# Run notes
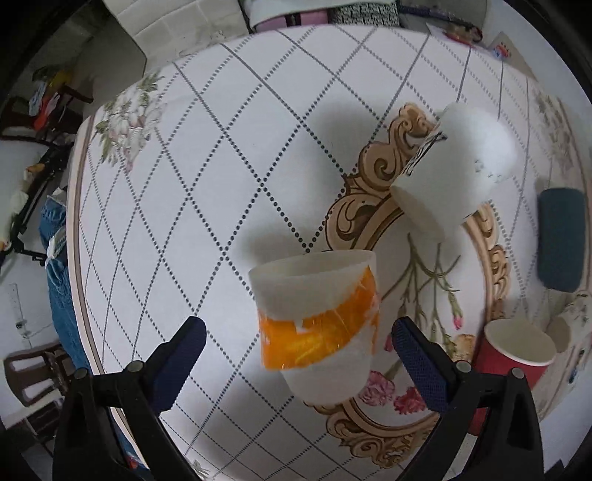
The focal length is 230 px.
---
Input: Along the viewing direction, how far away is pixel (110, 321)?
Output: 0.247 meters
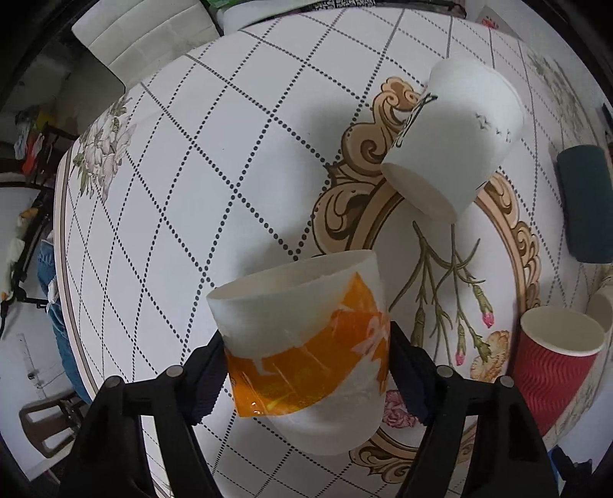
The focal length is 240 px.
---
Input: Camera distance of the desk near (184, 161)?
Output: 0.198 meters
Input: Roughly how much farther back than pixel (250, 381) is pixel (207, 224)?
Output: 0.106 meters
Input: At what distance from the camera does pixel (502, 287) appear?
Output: 0.171 meters
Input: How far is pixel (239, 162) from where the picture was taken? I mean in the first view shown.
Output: 0.205 meters
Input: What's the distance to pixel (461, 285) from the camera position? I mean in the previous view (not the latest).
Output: 0.176 meters
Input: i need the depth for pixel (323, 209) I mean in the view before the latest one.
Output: 0.198 meters
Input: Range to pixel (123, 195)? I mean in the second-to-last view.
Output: 0.224 meters
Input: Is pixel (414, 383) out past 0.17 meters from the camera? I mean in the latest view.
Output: no
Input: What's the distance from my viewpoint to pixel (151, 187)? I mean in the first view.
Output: 0.219 meters
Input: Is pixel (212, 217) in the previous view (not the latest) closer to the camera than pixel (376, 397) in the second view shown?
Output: no
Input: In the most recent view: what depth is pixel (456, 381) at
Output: 0.064 meters
